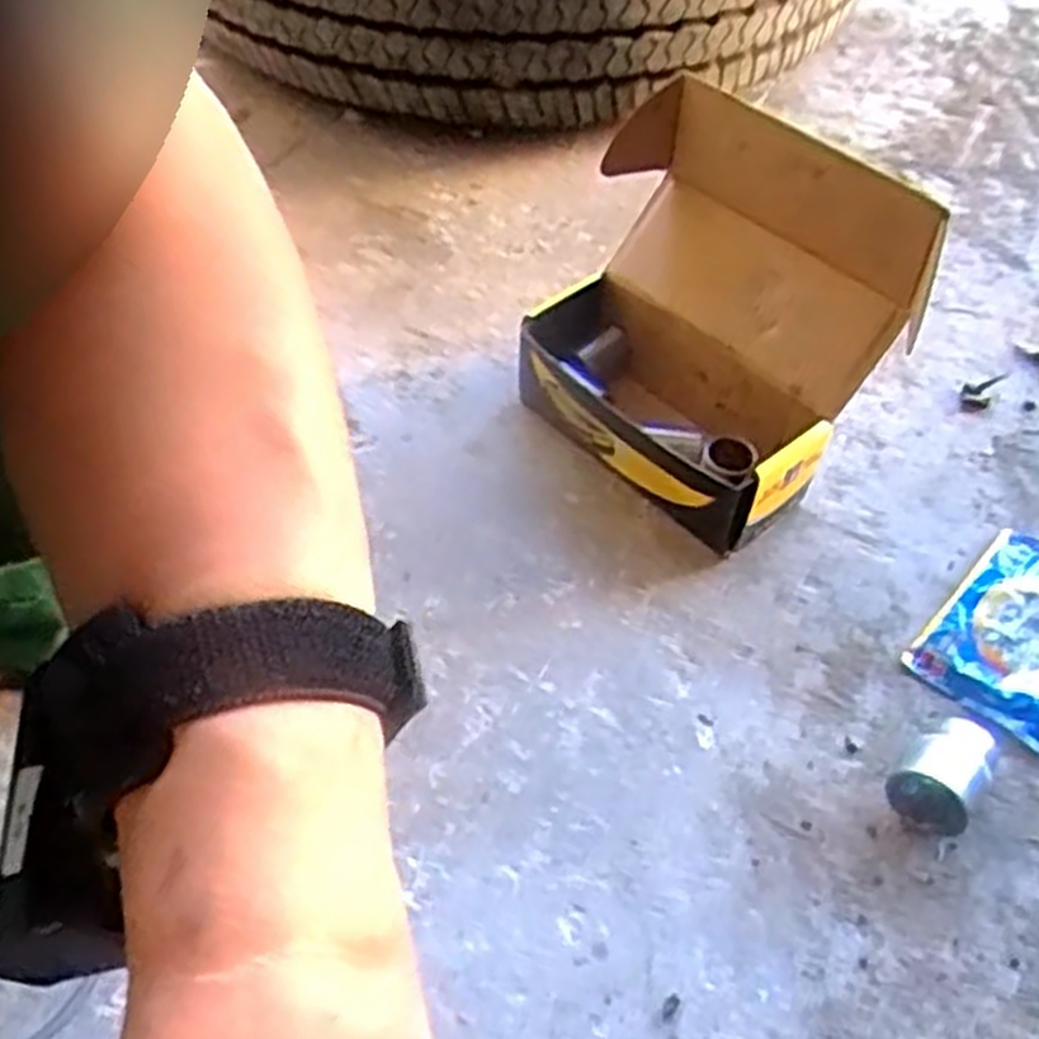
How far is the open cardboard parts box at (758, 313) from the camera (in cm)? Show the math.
Edges: (838, 147), (651, 503)
Real size ≈ 22.8 cm
Size in the image = √((838 - 651)² + (503 - 147)²) = 402 px
Focal length ≈ 1010 px
Depth = focal length · real size / size in the image = 1010 · 22.8 / 402 = 57.3 cm
